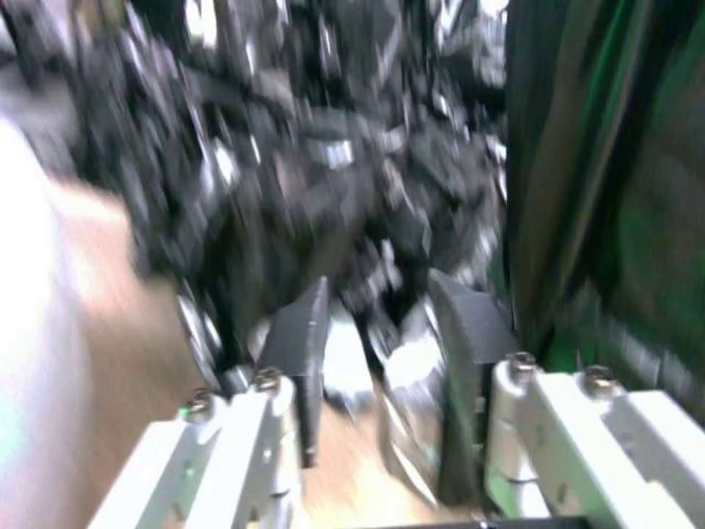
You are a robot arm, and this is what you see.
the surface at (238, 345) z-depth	16.2 inches
